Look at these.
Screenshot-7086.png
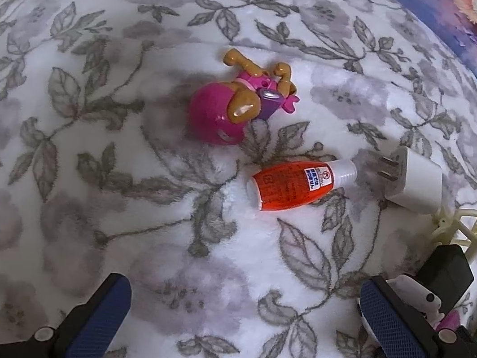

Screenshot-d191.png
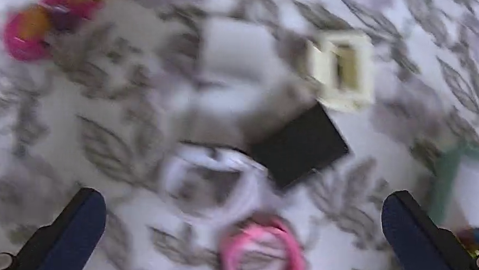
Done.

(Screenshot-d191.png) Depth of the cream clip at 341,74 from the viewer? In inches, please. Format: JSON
{"answer_in": 8.6}
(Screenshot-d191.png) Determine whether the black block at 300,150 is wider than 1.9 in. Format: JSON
{"answer": false}
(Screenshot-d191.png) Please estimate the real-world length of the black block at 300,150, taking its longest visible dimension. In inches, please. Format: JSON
{"answer_in": 1.9}
